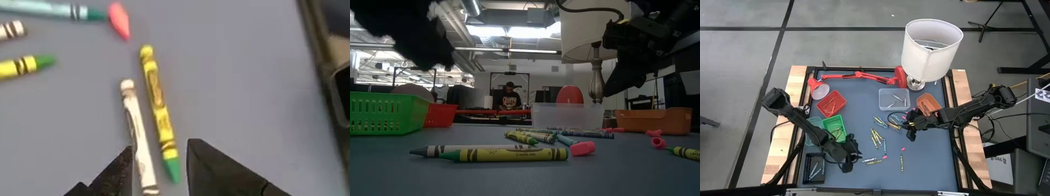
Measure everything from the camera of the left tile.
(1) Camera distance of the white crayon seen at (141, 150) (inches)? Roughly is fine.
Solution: Close to 7 inches.
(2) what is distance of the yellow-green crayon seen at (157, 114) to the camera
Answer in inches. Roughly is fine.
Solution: Close to 8 inches.
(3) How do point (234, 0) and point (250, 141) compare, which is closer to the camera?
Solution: I'd say point (250, 141).
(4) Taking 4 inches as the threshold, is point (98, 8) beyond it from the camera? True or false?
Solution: true
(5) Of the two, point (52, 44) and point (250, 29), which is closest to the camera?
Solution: Point (52, 44) is closer to the camera.
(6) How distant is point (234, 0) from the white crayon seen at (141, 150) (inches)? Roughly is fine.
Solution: roughly 6 inches
